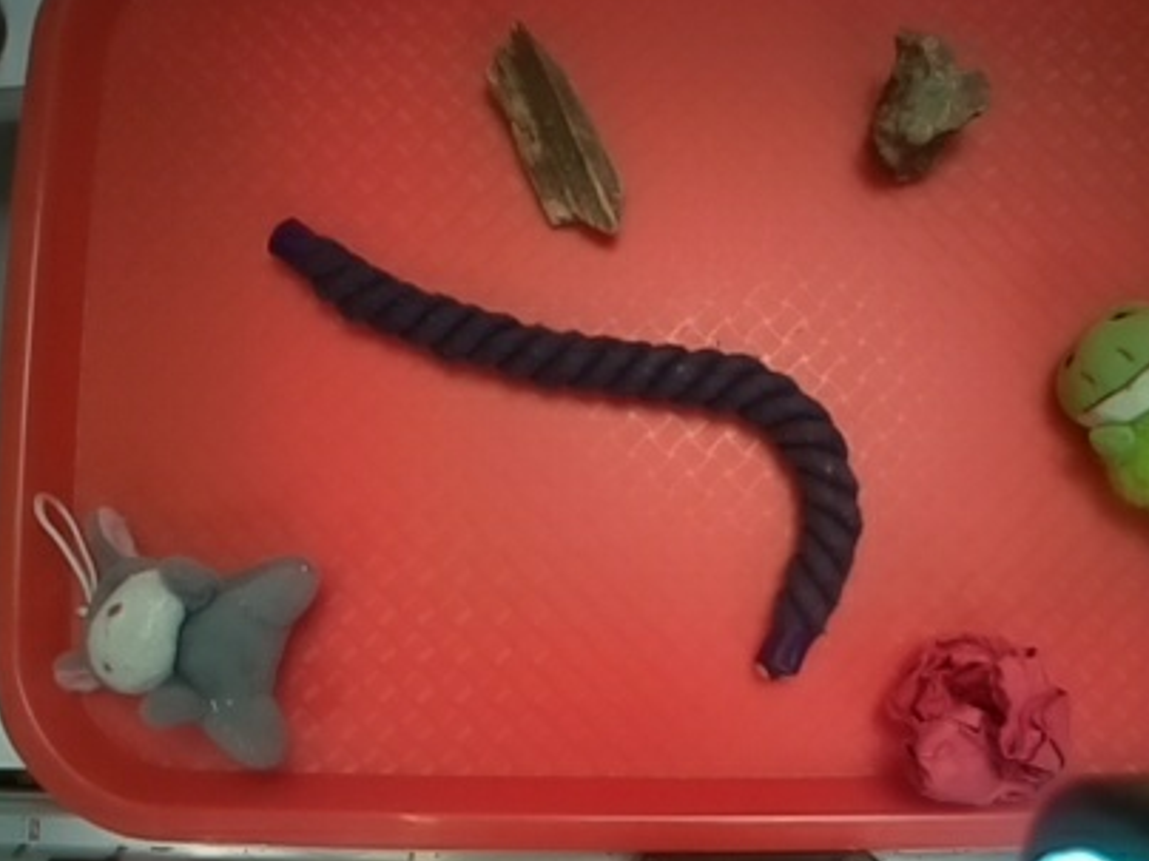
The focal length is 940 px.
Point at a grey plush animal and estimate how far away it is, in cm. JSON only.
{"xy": [189, 637], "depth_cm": 25.5}
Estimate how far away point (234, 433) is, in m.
0.279
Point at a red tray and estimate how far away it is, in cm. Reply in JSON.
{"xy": [661, 816], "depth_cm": 26.0}
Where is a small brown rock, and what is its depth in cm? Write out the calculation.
Pixel: (931, 103)
Opposite edges: (908, 180), (949, 46)
Size in pixels = √((949 − 908)² + (180 − 46)²) = 140 px
Physical size ≈ 3.8 cm
Depth = focal length × physical size / size in pixels = 940 × 3.8 / 140 = 25.5 cm
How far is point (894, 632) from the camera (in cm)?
27.7
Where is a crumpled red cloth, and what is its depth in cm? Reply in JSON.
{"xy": [979, 720], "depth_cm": 26.3}
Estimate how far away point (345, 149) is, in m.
0.288
